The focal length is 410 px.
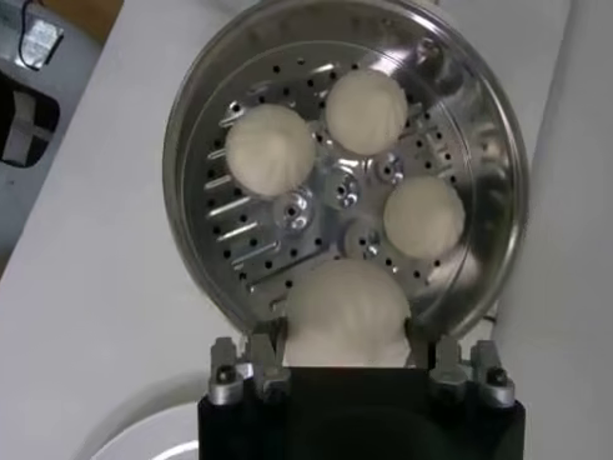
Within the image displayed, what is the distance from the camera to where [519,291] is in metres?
0.554

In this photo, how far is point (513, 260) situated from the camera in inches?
13.03

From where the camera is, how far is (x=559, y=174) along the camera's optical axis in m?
0.560

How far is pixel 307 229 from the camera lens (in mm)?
370

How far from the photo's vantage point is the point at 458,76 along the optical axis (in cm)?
36.2

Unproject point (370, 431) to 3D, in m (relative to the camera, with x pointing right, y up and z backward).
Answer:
(0.020, -0.063, -0.126)

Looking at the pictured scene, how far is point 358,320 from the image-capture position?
0.740 ft

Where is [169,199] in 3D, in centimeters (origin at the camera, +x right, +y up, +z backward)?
(-9.3, 2.1, -28.4)

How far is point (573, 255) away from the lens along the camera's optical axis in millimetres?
487

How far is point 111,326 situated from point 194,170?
232 mm

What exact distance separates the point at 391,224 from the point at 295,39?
0.190 m

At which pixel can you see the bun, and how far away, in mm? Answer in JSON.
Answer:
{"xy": [346, 313], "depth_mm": 226}

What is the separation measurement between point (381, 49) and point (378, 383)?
1.084ft

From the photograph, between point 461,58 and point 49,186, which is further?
point 49,186

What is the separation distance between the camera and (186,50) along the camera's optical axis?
1.679ft

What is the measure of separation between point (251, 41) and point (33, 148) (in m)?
0.806

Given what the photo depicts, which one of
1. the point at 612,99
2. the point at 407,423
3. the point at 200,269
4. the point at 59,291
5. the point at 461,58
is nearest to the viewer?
the point at 407,423

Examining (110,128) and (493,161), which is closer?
(493,161)
